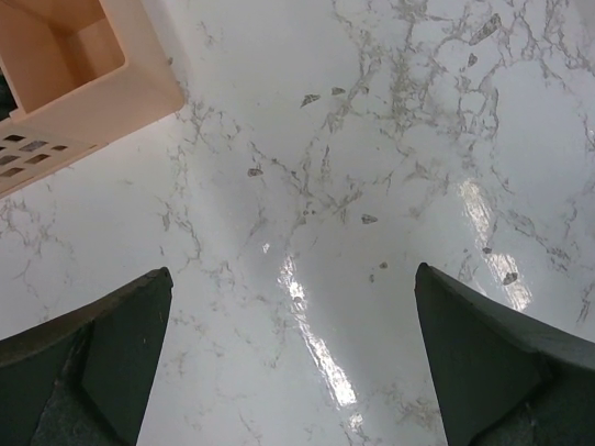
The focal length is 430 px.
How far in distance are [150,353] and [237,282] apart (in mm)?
178

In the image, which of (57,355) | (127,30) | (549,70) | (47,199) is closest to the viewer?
(57,355)

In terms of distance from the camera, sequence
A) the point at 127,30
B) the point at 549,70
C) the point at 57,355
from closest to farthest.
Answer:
the point at 57,355 → the point at 127,30 → the point at 549,70

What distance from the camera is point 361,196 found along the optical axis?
0.976 ft

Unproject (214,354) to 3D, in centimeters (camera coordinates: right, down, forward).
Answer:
(-6.0, 9.5, 30.9)

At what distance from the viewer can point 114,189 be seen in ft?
1.02

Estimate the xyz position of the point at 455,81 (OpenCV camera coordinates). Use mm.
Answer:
(106, -95, 290)

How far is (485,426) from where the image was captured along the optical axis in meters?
0.09

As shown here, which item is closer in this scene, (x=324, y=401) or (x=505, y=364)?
(x=505, y=364)

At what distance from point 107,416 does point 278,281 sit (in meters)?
0.21

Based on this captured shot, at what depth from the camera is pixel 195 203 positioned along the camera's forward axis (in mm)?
306

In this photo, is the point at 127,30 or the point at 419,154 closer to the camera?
the point at 127,30

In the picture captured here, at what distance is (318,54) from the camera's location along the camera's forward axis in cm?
29.6

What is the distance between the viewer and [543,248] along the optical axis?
0.29 meters

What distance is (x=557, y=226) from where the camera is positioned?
28.9 centimetres

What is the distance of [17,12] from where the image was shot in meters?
0.25

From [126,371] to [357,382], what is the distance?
224 mm

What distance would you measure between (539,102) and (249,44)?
200 millimetres

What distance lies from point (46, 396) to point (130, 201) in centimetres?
25.0

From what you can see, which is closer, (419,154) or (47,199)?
(419,154)

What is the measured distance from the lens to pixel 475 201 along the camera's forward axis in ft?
0.96

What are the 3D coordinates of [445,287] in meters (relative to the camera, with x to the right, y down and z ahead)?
(0.041, 0.018, 0.120)

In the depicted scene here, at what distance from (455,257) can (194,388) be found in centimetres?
20.7
